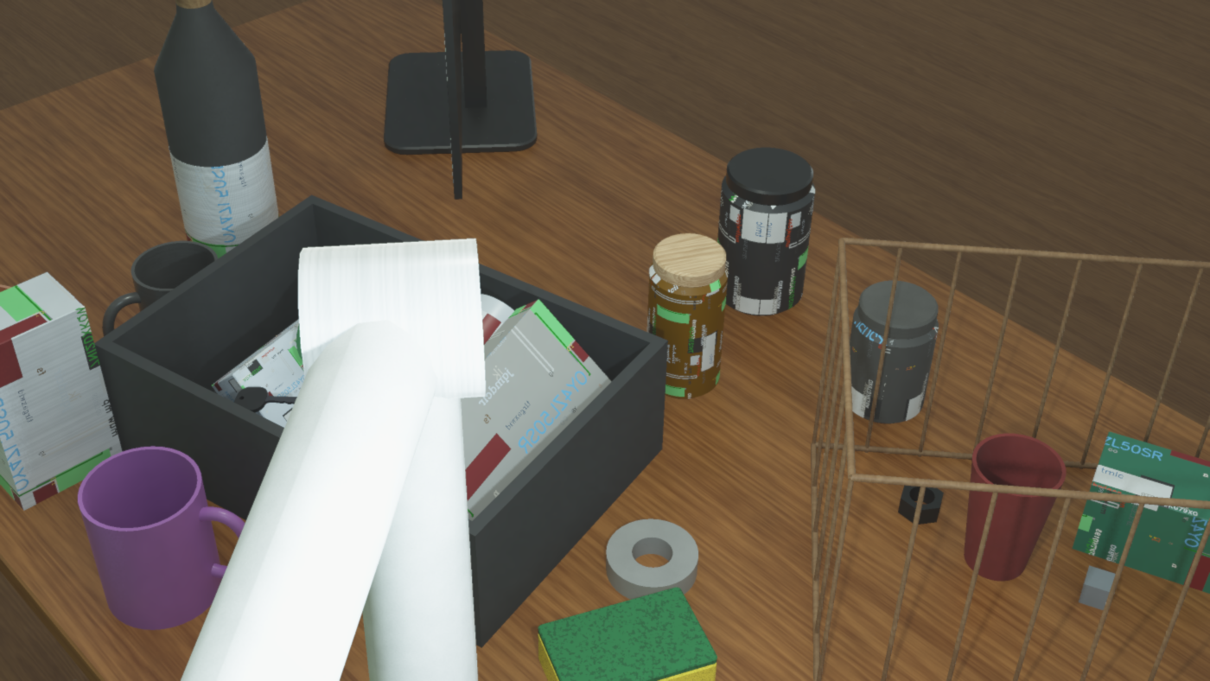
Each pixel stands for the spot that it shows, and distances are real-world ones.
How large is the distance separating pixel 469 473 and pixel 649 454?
0.202m

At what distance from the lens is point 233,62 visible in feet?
4.269

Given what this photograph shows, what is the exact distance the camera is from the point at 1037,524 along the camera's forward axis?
3.711 feet

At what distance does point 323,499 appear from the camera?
59.8 centimetres

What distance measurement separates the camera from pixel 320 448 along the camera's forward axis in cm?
61.4

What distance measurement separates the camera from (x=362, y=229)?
133.8 centimetres

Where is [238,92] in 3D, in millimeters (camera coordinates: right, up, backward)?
(-320, 216, -1309)

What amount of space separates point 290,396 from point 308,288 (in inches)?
23.49

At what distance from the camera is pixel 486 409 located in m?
1.138

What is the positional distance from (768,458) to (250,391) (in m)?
0.436

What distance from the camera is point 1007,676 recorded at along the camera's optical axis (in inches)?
43.43

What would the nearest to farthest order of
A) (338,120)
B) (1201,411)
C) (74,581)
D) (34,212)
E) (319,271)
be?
1. (319,271)
2. (74,581)
3. (34,212)
4. (338,120)
5. (1201,411)

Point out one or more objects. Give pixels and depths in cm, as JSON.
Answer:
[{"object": "mug", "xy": [162, 554], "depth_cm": 108.1}, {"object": "cup", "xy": [1010, 510], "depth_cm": 111.6}]

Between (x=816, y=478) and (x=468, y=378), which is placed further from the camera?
(x=816, y=478)

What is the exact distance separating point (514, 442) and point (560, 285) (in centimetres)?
34.9

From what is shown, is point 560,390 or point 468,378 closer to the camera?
point 468,378

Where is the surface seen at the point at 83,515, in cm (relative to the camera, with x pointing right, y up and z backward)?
(-37.3, -12.5, -107.3)

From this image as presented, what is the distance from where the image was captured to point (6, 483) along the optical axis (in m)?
1.223
